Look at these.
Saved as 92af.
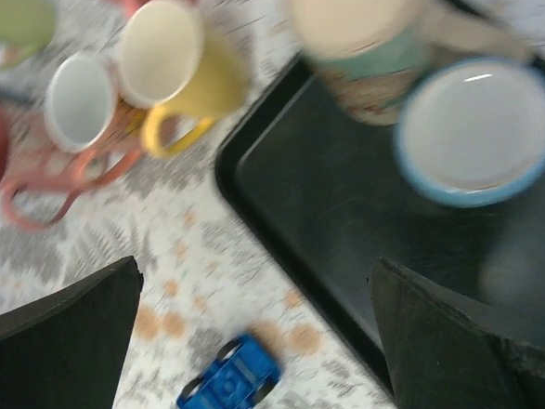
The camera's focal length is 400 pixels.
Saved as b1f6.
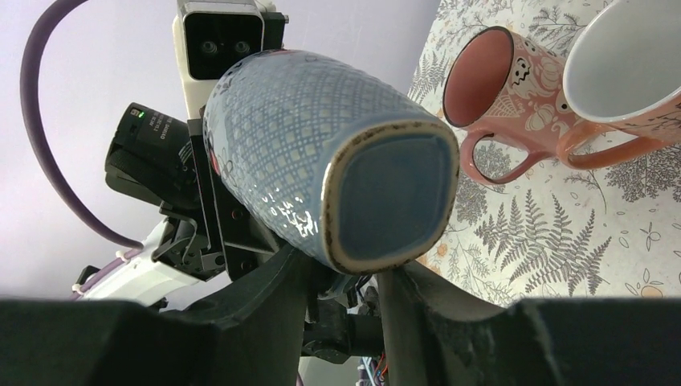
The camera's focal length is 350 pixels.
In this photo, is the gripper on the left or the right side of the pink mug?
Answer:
left
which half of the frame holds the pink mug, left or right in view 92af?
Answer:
left
